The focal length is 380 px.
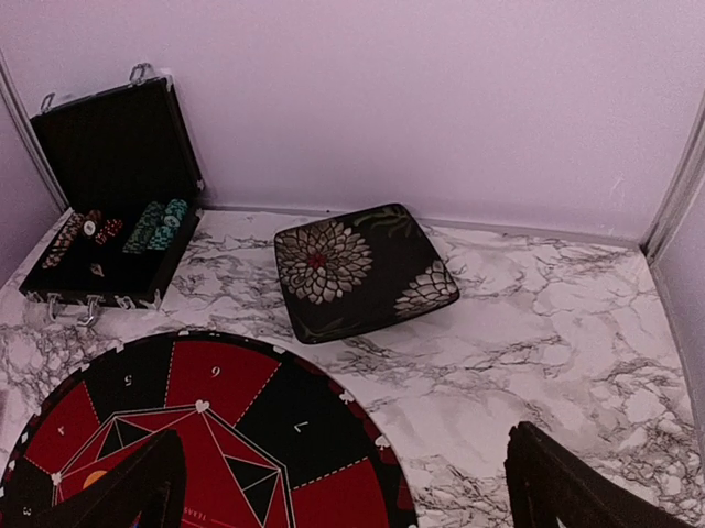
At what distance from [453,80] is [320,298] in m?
0.310

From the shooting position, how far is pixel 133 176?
1.830 feet

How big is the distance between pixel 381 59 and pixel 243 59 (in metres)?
0.180

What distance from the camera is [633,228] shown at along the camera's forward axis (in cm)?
48.5

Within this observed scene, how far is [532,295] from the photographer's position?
17.12 inches

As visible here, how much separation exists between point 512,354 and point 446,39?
0.365 metres

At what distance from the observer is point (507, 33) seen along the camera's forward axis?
35.4cm

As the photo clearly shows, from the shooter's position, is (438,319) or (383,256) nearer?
(438,319)

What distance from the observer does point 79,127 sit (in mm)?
488

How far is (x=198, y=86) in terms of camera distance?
0.478 m

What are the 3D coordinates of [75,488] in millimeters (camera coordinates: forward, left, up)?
(290, 292, -248)

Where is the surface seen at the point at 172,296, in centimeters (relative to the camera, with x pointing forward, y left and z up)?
(48.3, 23.4, -4.8)

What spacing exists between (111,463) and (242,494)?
156mm

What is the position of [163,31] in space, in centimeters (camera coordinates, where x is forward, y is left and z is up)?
(42.1, 25.0, 32.0)

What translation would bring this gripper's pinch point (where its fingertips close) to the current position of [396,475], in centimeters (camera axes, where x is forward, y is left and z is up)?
(20.9, -4.6, -14.1)

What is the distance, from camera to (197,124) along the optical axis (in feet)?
1.723

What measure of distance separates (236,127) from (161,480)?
1.705 feet

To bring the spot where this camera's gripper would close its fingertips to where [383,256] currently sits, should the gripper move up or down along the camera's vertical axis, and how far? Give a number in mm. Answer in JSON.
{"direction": "up", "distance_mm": 58}

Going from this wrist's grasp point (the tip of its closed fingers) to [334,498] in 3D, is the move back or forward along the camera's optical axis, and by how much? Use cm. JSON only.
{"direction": "forward", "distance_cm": 19.8}

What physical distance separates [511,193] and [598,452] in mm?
362

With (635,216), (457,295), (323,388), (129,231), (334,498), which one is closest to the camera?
(334,498)

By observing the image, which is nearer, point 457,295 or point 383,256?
point 457,295

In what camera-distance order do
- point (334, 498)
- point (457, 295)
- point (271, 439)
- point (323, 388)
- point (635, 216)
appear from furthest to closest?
point (635, 216) > point (457, 295) > point (323, 388) > point (271, 439) > point (334, 498)

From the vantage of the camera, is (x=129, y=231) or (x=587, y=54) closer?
(x=587, y=54)

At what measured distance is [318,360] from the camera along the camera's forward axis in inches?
15.78

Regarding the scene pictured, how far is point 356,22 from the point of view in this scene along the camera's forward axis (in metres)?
0.385

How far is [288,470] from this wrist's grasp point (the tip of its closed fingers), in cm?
26.7
